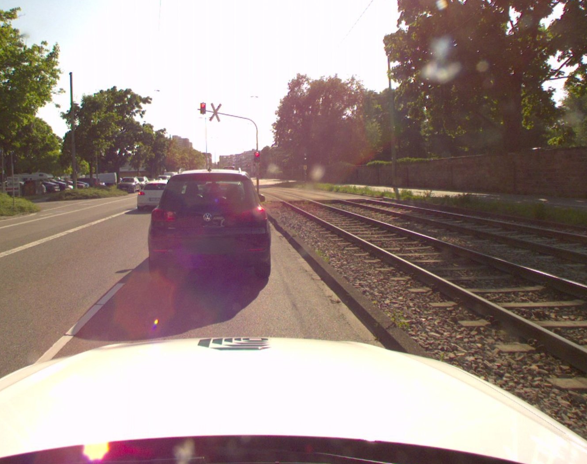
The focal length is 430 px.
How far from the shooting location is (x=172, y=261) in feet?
20.2

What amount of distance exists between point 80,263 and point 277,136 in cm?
7118

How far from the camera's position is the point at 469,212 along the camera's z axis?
15847 mm

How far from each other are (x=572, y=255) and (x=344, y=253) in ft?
12.4

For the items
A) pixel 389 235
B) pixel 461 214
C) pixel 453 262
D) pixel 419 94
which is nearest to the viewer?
pixel 453 262

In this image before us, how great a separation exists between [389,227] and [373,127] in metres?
67.8

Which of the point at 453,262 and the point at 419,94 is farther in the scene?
the point at 419,94

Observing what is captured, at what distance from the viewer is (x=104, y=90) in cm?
4467

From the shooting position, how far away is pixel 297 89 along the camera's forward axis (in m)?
70.1

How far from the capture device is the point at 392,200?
893 inches

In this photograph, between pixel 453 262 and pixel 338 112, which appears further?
pixel 338 112

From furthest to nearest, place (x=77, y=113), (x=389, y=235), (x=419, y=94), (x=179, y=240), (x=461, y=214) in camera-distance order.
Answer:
(x=77, y=113) > (x=419, y=94) > (x=461, y=214) > (x=389, y=235) > (x=179, y=240)

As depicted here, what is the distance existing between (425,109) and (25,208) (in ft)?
80.8

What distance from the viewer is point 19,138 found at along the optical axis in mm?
32149

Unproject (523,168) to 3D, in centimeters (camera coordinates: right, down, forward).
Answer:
(1079, -318, 2247)

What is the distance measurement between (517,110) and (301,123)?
1927 inches

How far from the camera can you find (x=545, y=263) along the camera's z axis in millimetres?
7983

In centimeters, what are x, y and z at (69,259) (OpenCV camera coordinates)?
(-420, 53, 762)

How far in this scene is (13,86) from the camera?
16855 millimetres

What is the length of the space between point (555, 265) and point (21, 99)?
20345 mm

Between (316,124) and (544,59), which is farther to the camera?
(316,124)

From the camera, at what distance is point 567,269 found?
7.47 m

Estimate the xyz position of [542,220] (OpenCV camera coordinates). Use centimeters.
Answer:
(635, -39, 1248)
